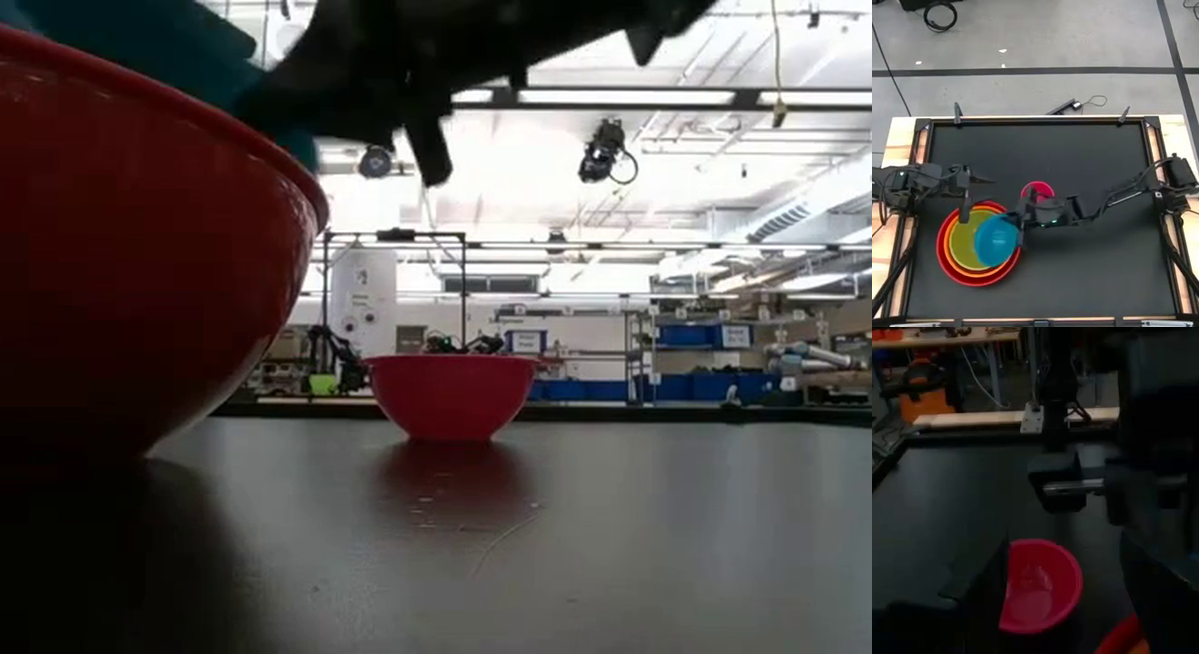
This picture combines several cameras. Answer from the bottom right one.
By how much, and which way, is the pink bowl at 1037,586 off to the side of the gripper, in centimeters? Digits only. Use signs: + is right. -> -1.9
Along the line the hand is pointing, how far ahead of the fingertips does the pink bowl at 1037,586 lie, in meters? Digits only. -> 0.206
